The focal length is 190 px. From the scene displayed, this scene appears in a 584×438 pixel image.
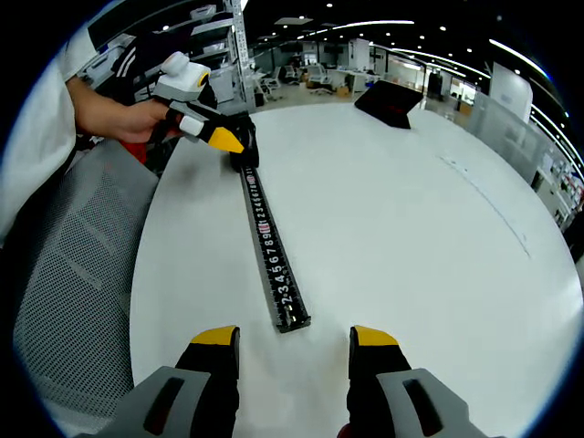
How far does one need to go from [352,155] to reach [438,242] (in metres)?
0.197

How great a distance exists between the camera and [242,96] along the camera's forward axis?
0.994m

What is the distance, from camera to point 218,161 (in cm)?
32.0

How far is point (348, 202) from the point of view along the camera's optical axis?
227 millimetres

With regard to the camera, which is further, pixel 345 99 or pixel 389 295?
pixel 345 99

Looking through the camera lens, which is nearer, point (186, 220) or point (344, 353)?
point (344, 353)

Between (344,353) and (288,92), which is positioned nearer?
(344,353)

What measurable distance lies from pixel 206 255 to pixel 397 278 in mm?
194

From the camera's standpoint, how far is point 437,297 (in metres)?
0.142

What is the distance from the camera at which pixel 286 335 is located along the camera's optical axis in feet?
0.450

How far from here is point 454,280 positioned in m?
0.149

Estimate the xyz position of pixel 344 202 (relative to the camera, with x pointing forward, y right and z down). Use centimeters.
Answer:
(22.8, 6.1, -3.6)

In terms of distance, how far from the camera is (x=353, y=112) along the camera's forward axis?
18.41 inches

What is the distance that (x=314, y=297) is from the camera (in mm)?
156

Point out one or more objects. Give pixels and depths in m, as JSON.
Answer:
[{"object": "end hook", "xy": [292, 321], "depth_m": 0.130}]

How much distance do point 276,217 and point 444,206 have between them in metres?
0.239

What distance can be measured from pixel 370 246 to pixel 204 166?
12.10 inches

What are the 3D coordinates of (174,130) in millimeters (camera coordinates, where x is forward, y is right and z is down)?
(236, -192, -163)
